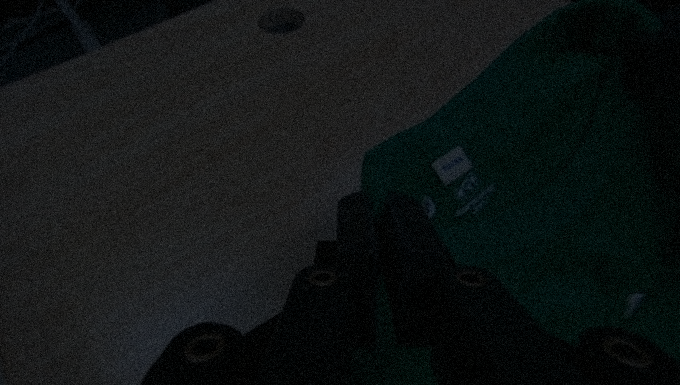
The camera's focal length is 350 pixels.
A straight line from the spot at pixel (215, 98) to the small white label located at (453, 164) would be 9.1 inches long.
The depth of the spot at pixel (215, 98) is 11.9 inches.
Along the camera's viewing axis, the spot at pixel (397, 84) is 12.0 inches out.
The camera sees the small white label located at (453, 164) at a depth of 5.8 inches.
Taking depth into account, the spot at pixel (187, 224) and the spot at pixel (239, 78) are 6.0 inches apart.
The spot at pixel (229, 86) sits 12.3 inches from the camera.
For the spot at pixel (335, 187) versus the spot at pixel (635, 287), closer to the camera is the spot at pixel (635, 287).
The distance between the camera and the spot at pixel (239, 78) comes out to 12.5 inches.
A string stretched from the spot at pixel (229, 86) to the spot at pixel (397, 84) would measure 5.8 inches.
